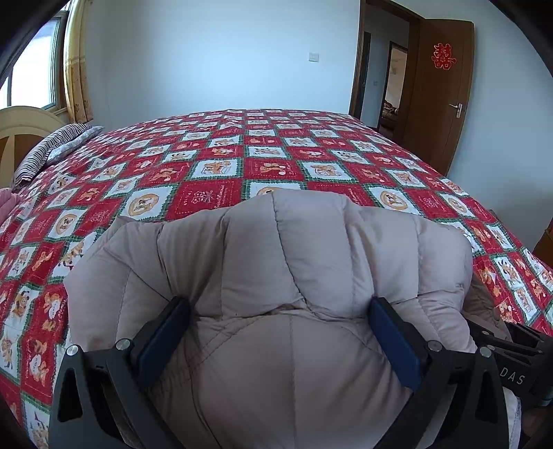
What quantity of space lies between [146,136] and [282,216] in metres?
0.747

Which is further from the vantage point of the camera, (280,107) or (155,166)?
(280,107)

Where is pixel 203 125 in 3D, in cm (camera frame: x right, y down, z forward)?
(-27.4, -40.8, 66.4)

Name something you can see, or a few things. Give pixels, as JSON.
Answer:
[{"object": "striped pillow", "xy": [44, 151]}, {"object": "brown door", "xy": [439, 97]}]

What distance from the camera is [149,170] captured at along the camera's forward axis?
36.1 centimetres

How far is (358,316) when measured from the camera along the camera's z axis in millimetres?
108

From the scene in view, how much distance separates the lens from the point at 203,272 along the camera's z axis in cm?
11.6

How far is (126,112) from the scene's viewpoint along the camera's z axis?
4.629 ft

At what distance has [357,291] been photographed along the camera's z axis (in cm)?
11.0

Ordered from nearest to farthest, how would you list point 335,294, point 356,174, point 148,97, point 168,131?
point 335,294 → point 356,174 → point 168,131 → point 148,97

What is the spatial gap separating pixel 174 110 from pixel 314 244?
2.124 meters

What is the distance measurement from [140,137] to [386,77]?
14.077 feet

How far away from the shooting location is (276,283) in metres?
0.111

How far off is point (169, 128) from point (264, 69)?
1.398 meters

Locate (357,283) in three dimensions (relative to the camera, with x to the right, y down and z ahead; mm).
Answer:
(44, 26, 112)

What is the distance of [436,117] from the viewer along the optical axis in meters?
1.477

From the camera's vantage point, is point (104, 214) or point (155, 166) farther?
point (155, 166)

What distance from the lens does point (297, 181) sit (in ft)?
1.064
